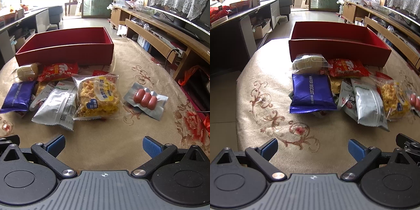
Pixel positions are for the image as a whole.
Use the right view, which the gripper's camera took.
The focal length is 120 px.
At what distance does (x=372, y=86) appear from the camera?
0.798 feet

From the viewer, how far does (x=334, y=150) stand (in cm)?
18.4

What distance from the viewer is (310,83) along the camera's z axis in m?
0.222

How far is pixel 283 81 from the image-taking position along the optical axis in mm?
262

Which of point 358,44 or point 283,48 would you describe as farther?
point 283,48

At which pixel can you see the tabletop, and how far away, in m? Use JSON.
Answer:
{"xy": [280, 100], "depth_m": 0.232}

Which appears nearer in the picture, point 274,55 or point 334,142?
point 334,142

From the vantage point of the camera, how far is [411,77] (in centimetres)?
31.4

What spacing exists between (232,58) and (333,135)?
57.6cm

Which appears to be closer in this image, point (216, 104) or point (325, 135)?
point (325, 135)

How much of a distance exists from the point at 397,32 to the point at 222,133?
1.137m

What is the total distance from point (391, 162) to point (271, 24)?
1198 mm

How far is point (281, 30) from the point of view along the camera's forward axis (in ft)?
3.742

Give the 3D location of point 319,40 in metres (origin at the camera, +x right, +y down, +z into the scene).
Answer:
(0.010, -0.148, 0.249)

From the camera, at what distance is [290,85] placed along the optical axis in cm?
25.5

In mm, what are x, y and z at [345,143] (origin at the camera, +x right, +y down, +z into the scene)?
(51, 65, 190)

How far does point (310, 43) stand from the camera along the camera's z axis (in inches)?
10.05

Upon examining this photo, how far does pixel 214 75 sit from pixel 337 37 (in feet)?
2.236
